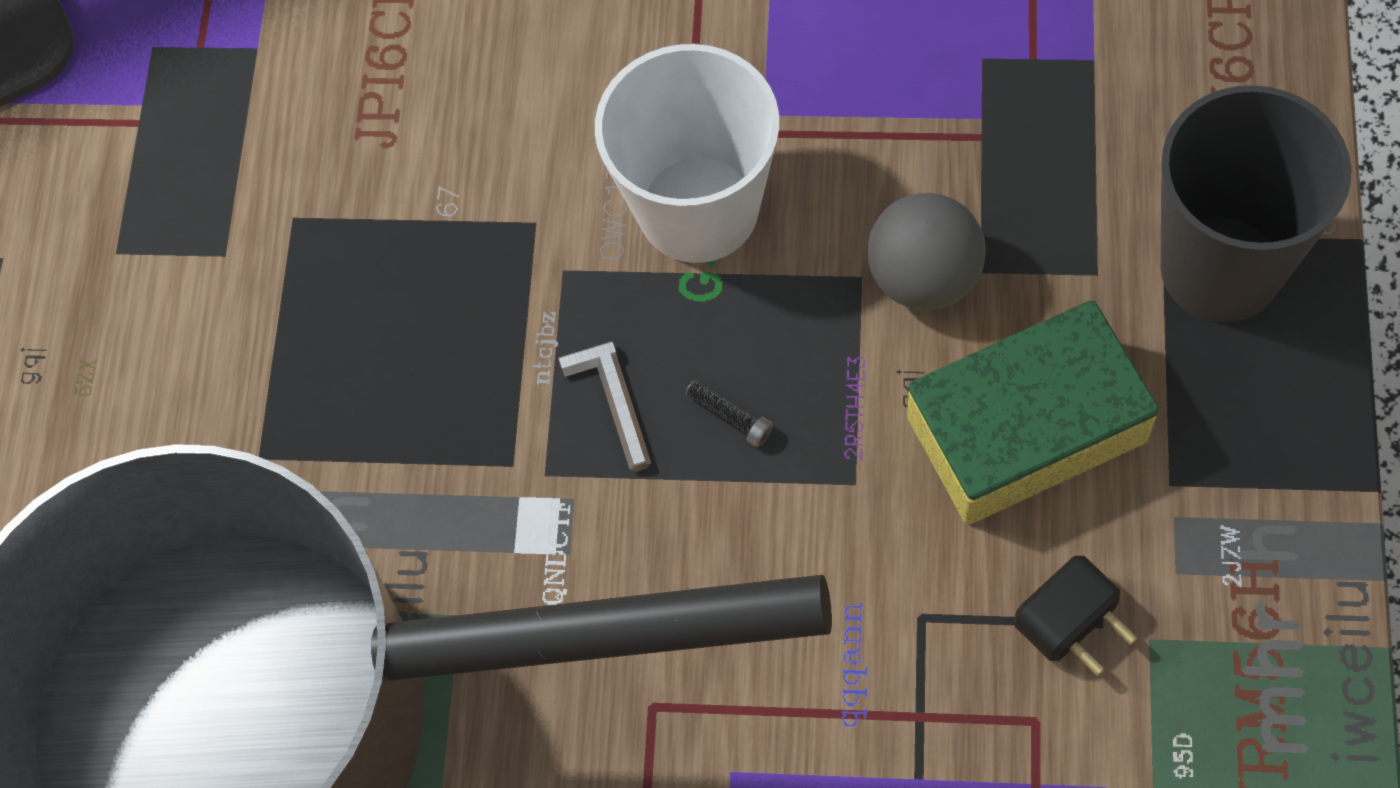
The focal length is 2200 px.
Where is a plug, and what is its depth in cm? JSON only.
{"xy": [1071, 612], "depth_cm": 88.9}
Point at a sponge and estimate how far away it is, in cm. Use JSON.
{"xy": [1031, 411], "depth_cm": 90.8}
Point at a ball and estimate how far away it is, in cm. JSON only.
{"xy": [926, 251], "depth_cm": 92.7}
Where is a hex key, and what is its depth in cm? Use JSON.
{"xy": [614, 398], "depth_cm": 95.3}
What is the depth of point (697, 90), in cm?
96.2
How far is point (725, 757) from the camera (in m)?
0.90
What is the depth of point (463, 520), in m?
0.94
